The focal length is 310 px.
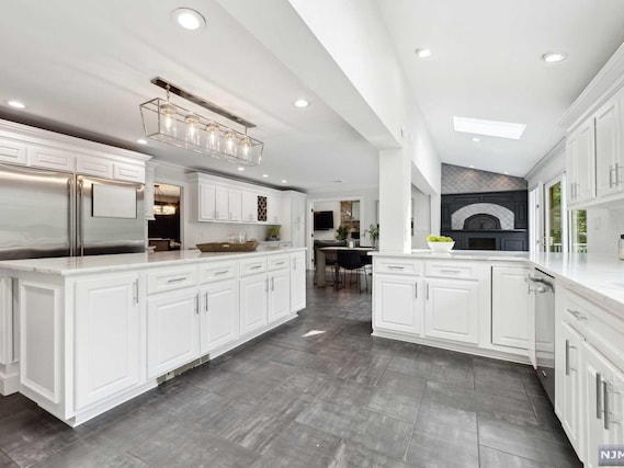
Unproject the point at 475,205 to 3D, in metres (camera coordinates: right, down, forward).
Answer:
(3.88, -0.68, 7.55)

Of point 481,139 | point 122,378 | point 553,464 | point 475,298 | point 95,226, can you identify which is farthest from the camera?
point 481,139

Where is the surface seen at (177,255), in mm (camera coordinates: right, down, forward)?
(-1194, 194, 2662)

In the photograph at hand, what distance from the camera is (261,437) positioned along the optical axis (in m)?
1.63

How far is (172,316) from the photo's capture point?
2187 millimetres

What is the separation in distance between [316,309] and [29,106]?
13.1ft

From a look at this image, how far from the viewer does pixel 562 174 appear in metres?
4.70

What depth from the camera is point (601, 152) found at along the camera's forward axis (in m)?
2.19

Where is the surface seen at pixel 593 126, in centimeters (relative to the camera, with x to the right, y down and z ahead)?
(200, -77, 230)

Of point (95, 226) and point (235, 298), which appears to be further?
point (95, 226)

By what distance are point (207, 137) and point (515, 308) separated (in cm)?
316

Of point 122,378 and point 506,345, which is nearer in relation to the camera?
point 122,378

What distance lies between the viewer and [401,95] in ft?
11.0

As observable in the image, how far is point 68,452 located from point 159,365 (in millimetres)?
662

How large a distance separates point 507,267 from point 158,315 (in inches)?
110

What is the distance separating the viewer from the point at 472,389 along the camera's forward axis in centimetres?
220

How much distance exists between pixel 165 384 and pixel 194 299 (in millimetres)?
619

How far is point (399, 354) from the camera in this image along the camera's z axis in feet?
9.25

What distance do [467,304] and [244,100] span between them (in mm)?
2804

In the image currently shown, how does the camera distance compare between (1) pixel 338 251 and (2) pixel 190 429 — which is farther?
(1) pixel 338 251

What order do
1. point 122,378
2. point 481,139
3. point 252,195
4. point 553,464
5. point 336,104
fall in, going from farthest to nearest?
point 252,195
point 481,139
point 336,104
point 122,378
point 553,464

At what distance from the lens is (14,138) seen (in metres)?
3.10

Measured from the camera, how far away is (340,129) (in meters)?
3.85
